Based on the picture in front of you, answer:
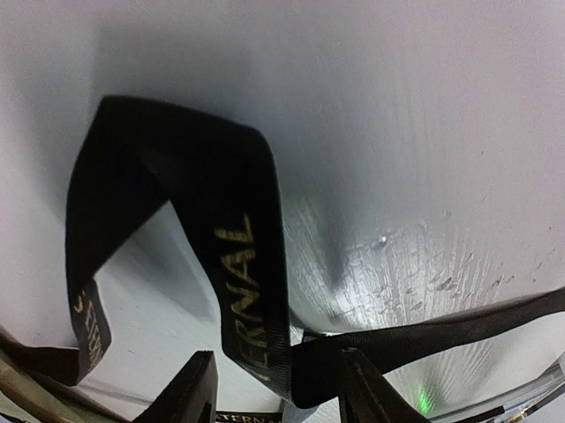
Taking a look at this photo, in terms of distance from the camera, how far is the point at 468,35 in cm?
4.4

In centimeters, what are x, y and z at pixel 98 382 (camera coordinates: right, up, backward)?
(-13.6, -13.1, -18.0)

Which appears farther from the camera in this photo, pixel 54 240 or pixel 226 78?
pixel 54 240

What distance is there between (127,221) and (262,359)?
0.049 metres

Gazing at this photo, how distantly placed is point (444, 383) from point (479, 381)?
0.048 metres

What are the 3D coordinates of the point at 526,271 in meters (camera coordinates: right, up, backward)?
(0.099, -0.024, -0.091)

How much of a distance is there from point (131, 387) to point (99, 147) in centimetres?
19.3

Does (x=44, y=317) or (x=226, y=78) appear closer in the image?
(x=226, y=78)

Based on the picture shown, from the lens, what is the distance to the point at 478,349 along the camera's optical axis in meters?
0.135

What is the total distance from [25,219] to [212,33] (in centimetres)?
8.3

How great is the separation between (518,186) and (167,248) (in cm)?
10.1

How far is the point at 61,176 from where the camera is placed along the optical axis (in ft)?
0.216

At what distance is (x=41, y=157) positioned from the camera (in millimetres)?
62

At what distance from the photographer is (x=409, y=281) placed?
91 mm

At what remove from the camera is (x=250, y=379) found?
146mm

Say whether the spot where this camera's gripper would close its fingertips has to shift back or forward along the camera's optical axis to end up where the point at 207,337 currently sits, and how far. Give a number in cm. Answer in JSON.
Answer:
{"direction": "forward", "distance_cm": 2.0}

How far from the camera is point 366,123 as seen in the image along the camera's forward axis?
0.190ft

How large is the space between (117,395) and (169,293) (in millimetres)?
189

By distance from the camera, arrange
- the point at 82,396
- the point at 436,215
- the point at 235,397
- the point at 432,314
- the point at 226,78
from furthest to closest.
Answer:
the point at 82,396 → the point at 235,397 → the point at 432,314 → the point at 436,215 → the point at 226,78

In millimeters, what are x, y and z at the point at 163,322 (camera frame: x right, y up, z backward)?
(-44, -43, -108)

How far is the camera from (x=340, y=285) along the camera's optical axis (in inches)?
3.59

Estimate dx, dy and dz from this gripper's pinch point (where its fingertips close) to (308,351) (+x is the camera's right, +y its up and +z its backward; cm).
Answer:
(1.1, -0.4, -1.8)

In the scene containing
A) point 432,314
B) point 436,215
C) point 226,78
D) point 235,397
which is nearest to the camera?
point 226,78

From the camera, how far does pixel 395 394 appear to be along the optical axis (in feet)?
0.211

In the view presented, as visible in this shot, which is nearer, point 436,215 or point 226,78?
point 226,78

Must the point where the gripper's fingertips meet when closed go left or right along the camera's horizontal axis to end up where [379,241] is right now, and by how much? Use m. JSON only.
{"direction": "right", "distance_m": 0.026}

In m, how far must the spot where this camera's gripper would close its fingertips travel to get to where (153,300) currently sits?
0.050
